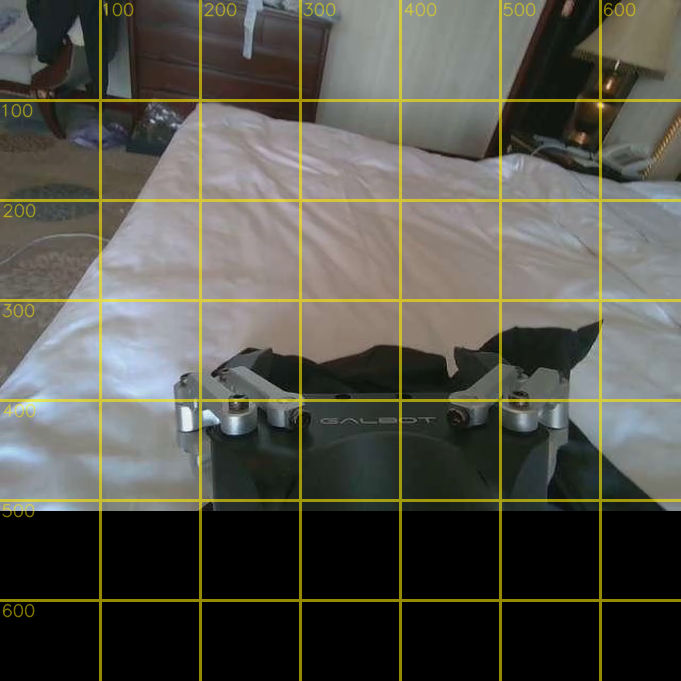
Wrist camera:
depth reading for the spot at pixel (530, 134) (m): 2.27
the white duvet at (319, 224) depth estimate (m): 0.85
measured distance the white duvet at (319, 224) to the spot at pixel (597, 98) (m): 2.02
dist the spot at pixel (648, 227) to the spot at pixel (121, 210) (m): 2.01
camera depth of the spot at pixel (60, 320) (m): 0.52
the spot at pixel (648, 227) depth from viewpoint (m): 1.16
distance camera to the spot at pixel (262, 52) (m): 2.57
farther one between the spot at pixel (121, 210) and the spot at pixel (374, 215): spot at pixel (121, 210)
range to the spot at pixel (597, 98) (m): 2.14
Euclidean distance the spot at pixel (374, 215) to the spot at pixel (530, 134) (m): 1.73
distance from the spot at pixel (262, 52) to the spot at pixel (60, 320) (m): 2.47
